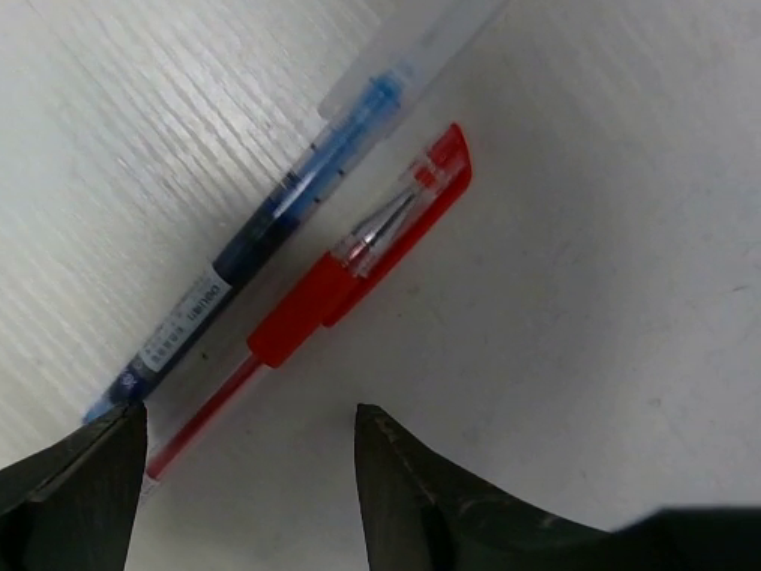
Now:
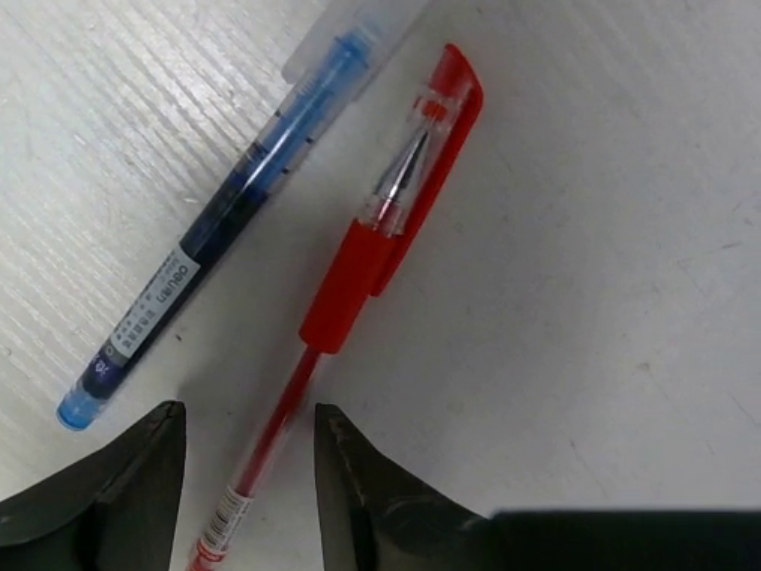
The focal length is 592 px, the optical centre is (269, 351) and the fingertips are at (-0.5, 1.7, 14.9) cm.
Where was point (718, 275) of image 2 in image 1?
[728, 315]
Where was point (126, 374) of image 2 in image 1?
[152, 389]
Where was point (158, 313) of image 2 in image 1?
[188, 330]
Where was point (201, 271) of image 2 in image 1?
[232, 291]
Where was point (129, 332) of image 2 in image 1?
[158, 348]
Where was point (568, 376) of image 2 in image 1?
[579, 407]
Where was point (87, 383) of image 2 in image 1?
[114, 396]
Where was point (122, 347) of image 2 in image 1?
[150, 362]
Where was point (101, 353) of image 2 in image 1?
[129, 367]
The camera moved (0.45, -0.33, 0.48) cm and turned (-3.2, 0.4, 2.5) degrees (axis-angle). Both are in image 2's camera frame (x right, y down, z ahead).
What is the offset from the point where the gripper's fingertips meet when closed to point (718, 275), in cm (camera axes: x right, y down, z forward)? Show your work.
In image 1: (728, 315)
Lens distortion: small
With the camera's turn undone = (728, 315) rotated by (3.2, -0.4, -2.5) degrees = (721, 262)
Parallax in y = 262 - 275 = -13 px
Pixels from centre = 262 - 351 = -89 px
Depth = (focal length * move down - pixels from centre * move ahead) / parallax = (592 * (-0.33) - (-89) * 0.48) / (-13) = (-195.36 - (-42.72)) / (-13) = -152.64 / (-13) = 11.7 cm
Right of the camera = (x - centre x) * depth / focal length = (718 - 269) * 11.7 / 592 = 8.9 cm
Down from the camera = (y - centre y) * depth / focal length = (275 - 351) * 11.7 / 592 = -1.5 cm
Offset = (right, down, depth) - fingertips = (8.9, -1.5, 11.7) - (-0.5, 1.7, 14.9) = (9.4, -3.2, -3.2) cm
Between the fingers? no
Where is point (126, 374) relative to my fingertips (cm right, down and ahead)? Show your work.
In image 1: (152, 389)
Lens distortion: small
With the camera's turn undone = (152, 389) rotated by (3.2, -0.4, -2.5) degrees = (149, 361)
Parallax in x = 149 - 126 = 23 px
Pixels from centre = 149 - 269 = -120 px
Depth = (focal length * move right - pixels from centre * move ahead) / parallax = (592 * 0.45 - (-120) * 0.48) / 23 = (266.4 - (-57.6)) / 23 = 324 / 23 = 14.1 cm
Right of the camera = (x - centre x) * depth / focal length = (126 - 269) * 14.1 / 592 = -3.4 cm
Down from the camera = (y - centre y) * depth / focal length = (374 - 351) * 14.1 / 592 = 0.5 cm
Offset = (right, down, depth) - fingertips = (-3.4, 0.5, 14.1) - (-0.5, 1.7, 14.9) = (-2.9, -1.2, -0.8) cm
Between the fingers? maybe
